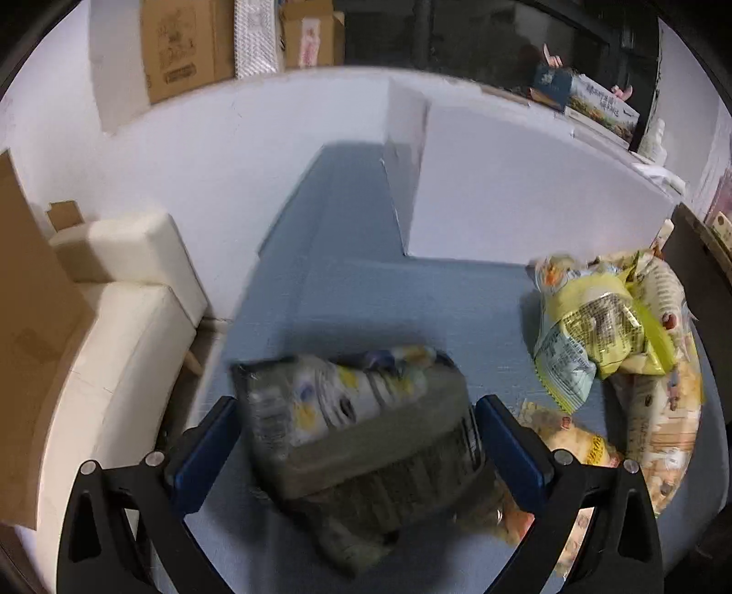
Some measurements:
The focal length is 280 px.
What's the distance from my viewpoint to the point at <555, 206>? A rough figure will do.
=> Estimated at 6 inches.
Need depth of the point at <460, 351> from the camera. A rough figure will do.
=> I'd say 6 inches.
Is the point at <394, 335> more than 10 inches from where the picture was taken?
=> No
